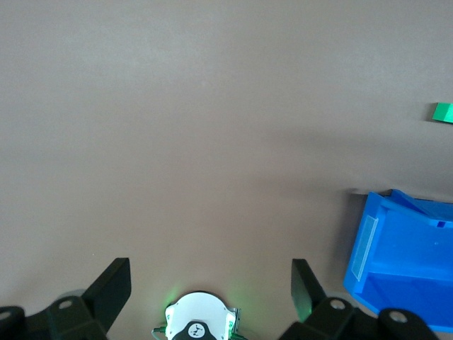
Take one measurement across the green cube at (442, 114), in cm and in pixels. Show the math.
Real size ~ 3.7 cm
Edges: (442, 103), (442, 121)
Size in the image = 121 - 103 = 18 px
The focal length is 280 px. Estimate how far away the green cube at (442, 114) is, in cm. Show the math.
Depth = focal length * real size / size in the image = 280 * 3.7 / 18 = 57.6 cm
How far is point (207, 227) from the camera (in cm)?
64.6
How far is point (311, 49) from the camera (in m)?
0.532
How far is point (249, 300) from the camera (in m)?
0.700
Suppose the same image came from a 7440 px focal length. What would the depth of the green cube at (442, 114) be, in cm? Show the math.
Depth = focal length * real size / size in the image = 7440 * 3.7 / 18 = 1529.3 cm
